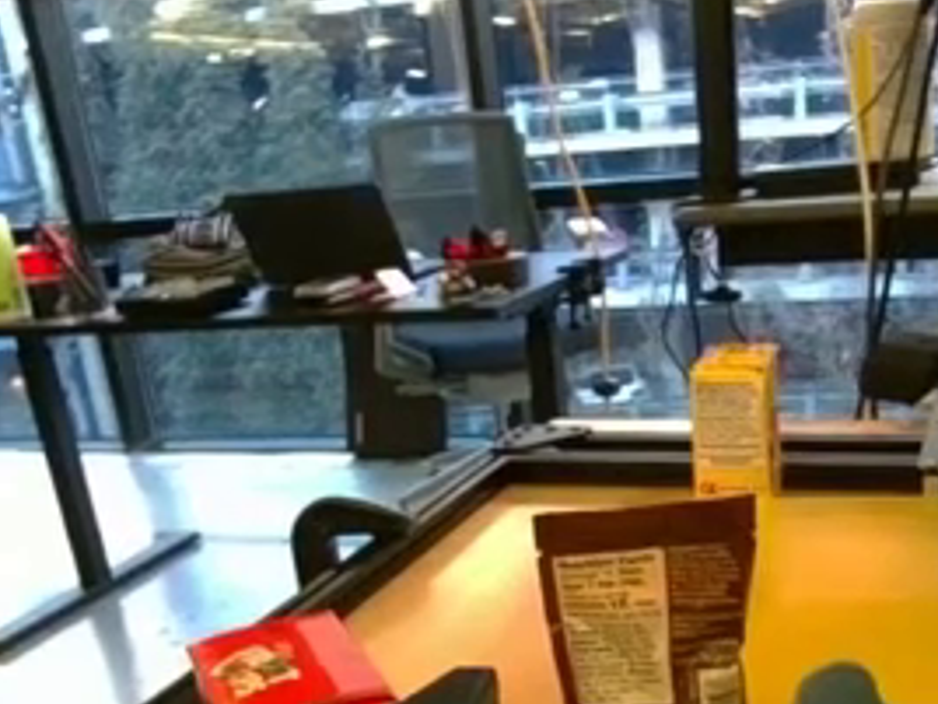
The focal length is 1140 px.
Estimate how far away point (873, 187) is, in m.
1.195
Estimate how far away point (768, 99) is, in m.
3.022
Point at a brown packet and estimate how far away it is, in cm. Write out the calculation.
Location: (645, 565)
Edge pixels: (558, 661), (740, 661)
Size in the image = 740 − 558 = 182 px
Real size ≈ 6.7 cm
Depth = focal length × real size / size in the image = 1140 × 6.7 / 182 = 42.0 cm
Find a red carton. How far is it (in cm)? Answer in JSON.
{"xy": [295, 688], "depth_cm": 29.1}
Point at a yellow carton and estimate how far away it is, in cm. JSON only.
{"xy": [740, 369], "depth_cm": 59.7}
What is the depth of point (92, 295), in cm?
239.1
